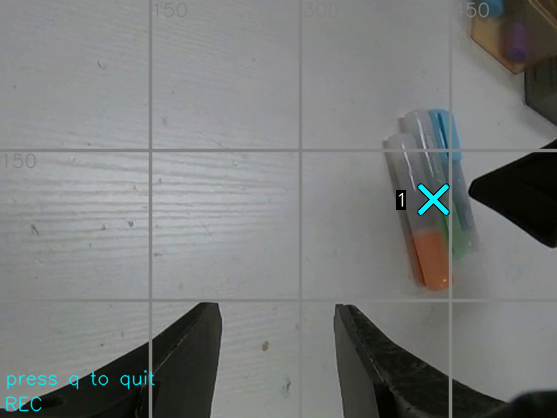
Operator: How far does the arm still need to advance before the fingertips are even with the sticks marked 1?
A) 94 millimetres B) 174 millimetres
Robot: B
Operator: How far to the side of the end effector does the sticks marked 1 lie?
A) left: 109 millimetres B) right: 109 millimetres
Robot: B
